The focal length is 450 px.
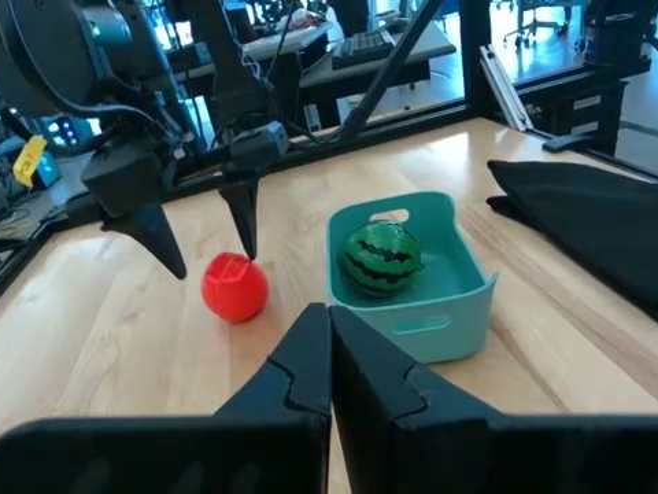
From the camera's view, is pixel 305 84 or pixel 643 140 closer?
pixel 305 84

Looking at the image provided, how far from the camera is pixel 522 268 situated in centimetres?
36.6

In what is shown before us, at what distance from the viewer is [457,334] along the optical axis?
27.7 centimetres

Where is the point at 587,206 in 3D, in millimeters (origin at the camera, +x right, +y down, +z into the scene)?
(220, -35, 397)

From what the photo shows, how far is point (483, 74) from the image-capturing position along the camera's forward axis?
0.714 metres

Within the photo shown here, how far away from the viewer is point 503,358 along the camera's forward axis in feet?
0.945

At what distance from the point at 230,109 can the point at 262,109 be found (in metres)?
0.025

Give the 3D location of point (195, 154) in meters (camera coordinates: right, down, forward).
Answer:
(-0.101, -0.069, 0.326)

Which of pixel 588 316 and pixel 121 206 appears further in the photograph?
pixel 588 316

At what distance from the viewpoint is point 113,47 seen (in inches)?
9.88

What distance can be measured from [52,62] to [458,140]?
1.819 ft

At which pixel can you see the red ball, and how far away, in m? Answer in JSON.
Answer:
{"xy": [236, 288], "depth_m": 0.356}

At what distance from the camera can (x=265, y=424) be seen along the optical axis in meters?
0.035

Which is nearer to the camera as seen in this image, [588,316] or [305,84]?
[588,316]

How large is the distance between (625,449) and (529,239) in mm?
392

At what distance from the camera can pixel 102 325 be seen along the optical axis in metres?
0.418

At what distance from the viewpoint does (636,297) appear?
0.302 metres

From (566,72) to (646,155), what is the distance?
81.56 inches
